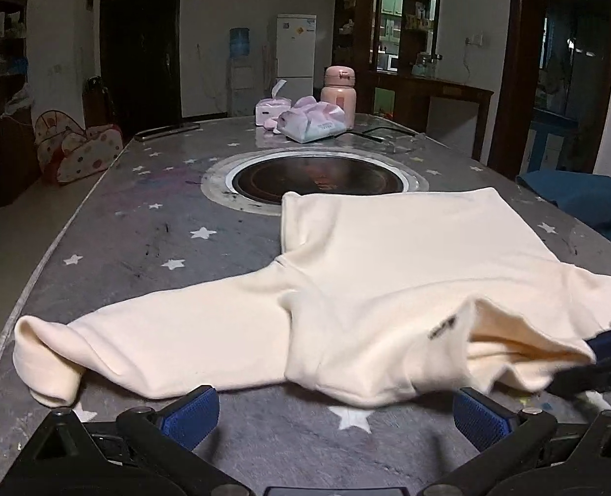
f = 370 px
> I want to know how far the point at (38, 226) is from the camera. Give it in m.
2.055 m.
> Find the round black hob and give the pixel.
(318, 184)
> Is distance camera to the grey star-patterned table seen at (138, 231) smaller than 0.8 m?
Yes.
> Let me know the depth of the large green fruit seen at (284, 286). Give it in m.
Large green fruit not found.
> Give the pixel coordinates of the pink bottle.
(340, 96)
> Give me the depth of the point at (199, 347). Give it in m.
0.205 m.
